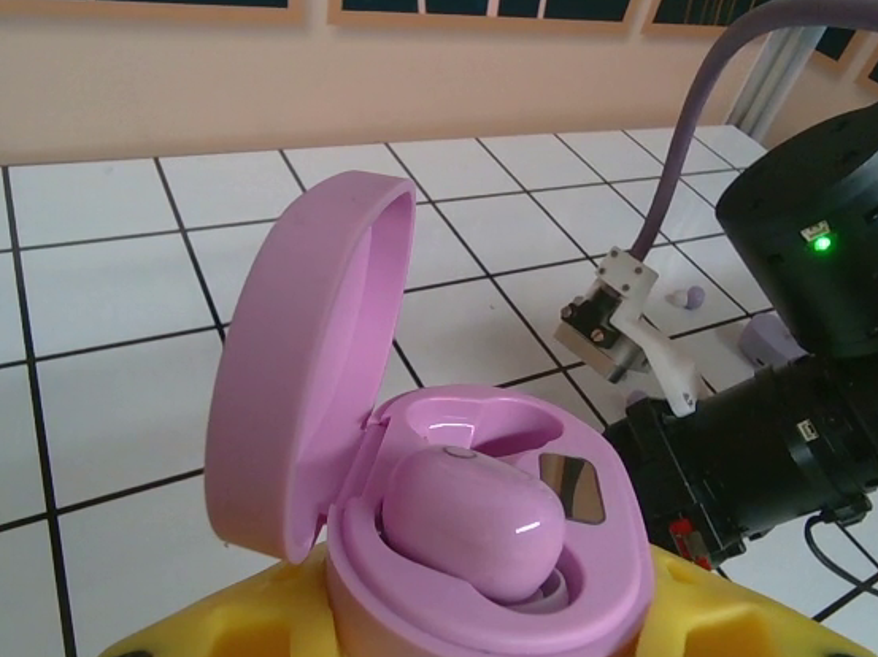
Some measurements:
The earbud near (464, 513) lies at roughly 2.6 inches from the camera.
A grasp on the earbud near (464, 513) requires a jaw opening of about 0.5 inches.
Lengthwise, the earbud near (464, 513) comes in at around 0.8 inches.
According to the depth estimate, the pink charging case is 2.4 inches from the camera.
